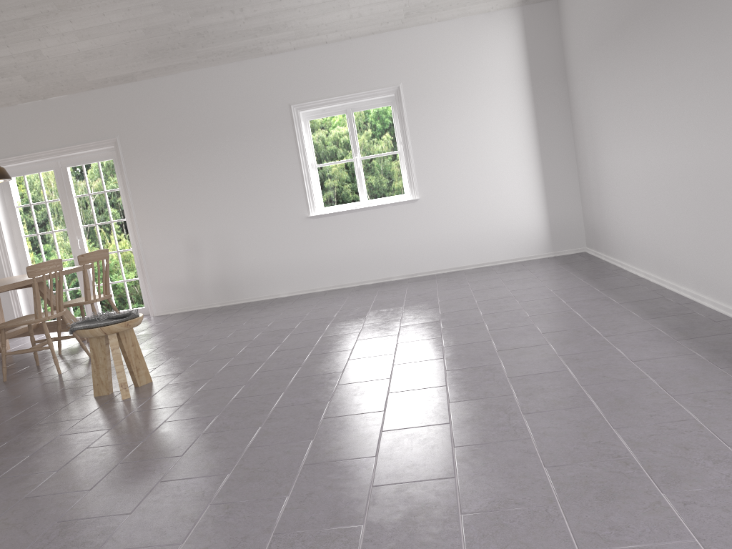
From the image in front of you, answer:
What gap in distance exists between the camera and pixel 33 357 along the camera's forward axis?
6.01m

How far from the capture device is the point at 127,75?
6949 mm

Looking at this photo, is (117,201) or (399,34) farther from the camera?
(117,201)

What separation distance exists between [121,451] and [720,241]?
340cm

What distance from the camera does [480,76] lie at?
6691 millimetres

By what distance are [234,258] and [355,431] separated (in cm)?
474

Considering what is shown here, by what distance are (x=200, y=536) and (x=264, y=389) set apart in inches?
62.9

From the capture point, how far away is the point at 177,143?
7.10 meters

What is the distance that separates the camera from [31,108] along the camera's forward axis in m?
7.20

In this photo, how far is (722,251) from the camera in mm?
3604

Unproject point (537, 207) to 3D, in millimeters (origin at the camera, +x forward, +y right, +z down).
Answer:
(6836, 1846, -721)

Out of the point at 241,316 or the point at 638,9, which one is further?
the point at 241,316

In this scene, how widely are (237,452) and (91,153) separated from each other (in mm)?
5782

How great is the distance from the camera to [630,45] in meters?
4.57

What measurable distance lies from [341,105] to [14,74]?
352 centimetres

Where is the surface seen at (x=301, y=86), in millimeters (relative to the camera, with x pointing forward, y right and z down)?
(6882, -702, -2037)

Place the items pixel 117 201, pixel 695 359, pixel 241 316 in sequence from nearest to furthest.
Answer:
pixel 695 359 < pixel 241 316 < pixel 117 201

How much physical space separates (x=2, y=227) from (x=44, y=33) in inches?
95.5

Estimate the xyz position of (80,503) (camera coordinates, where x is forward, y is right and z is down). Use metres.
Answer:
(2.53, -1.14, 0.91)

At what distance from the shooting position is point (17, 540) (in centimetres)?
230

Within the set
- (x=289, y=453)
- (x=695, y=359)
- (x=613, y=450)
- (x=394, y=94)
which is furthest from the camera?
(x=394, y=94)

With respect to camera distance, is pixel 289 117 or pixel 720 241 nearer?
pixel 720 241

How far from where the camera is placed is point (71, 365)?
5.33 metres
